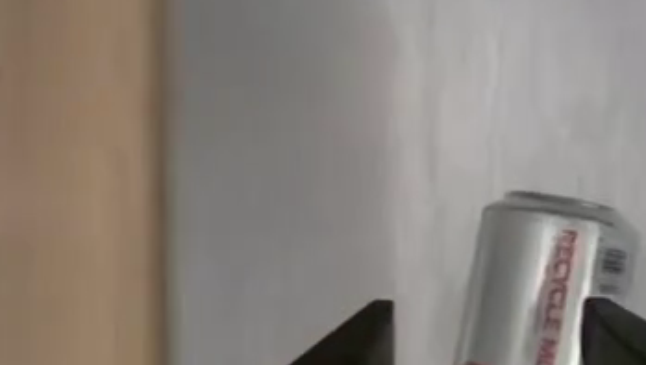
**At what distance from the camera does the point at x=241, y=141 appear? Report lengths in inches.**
13.4 inches.

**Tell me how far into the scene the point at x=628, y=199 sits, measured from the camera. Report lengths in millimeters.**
The camera is 265 millimeters from the point at x=628, y=199.

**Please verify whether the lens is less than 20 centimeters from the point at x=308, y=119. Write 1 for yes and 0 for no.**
0

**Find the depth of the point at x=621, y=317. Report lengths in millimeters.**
It's roughly 88 millimeters from the lens.

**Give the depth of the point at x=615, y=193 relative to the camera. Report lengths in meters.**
The depth is 0.267 meters.

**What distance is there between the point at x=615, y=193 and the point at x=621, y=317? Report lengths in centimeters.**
Roughly 20.2 centimeters in a straight line.

